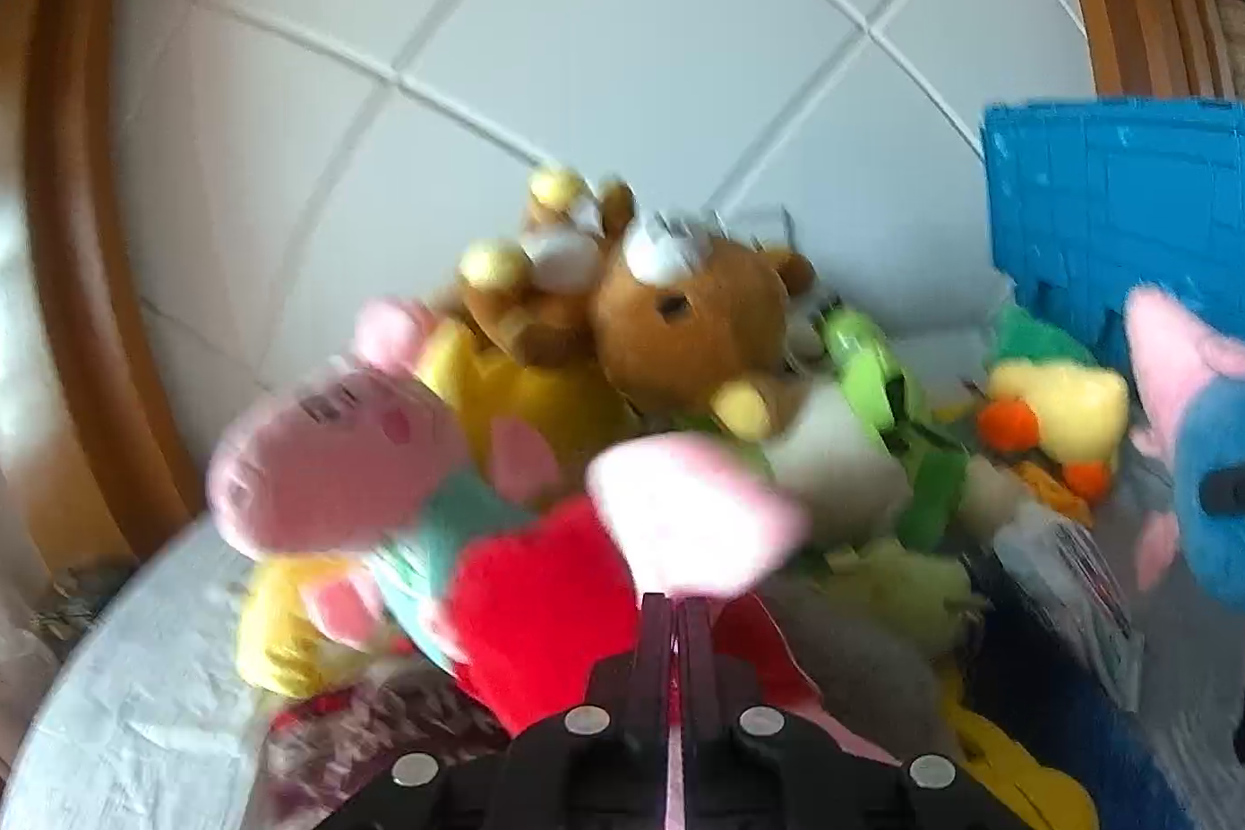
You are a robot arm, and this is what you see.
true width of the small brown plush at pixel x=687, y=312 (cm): 10.7
